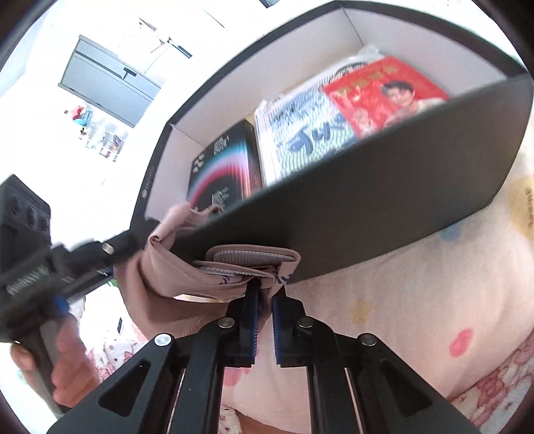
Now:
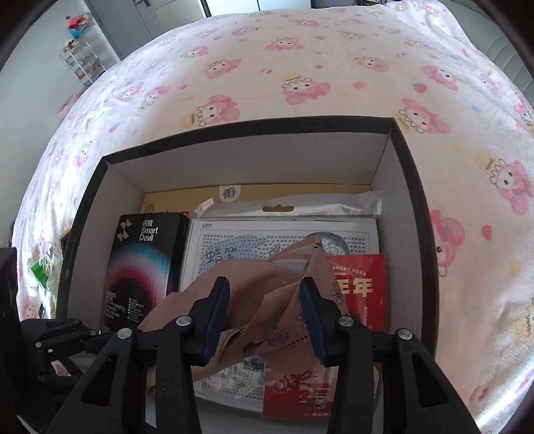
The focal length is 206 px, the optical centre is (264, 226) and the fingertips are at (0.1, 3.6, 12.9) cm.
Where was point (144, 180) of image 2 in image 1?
[203, 132]
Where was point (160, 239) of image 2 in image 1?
[232, 139]
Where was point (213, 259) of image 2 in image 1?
[280, 119]
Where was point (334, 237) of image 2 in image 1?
[354, 64]
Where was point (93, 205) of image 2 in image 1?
[166, 150]
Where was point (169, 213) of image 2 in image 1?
[234, 125]
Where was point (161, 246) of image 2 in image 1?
[234, 141]
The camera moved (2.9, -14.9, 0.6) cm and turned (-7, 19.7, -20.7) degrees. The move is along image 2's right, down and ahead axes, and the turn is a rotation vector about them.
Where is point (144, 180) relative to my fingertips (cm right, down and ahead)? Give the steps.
In image 1: (203, 132)
Lens distortion: too large to triangulate
Depth by eye ≈ 20.2 cm
Right of the camera ≈ -13.7 cm
Down from the camera ≈ -5.3 cm
Offset = (right, down, depth) - fingertips = (-13.7, -5.3, 20.2) - (0.1, 3.6, 12.9) = (-13.8, -8.9, 7.3) cm
Would closing now pinch that exact spot? no
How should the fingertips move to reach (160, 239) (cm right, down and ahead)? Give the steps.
In image 1: (232, 139)
Lens distortion: small
Corrected for the turn = (232, 139) rotated by (7, -19.7, 20.7) degrees = (194, 77)
Parallax in y = 77 - 239 = -162 px
Pixels from centre = 77 - 226 = -149 px
Depth = (focal length * move down - pixels from centre * move ahead) / parallax = (206 * (-14.9) - (-149) * 0.6) / (-162) = (-3069.4 - (-89.4)) / (-162) = -2980 / (-162) = 18.4 cm
Right of the camera ≈ -10.3 cm
Down from the camera ≈ 1.3 cm
Offset = (right, down, depth) - fingertips = (-10.3, 1.3, 18.4) - (0.1, 3.6, 12.9) = (-10.4, -2.3, 5.5) cm
Would closing now pinch that exact spot? no
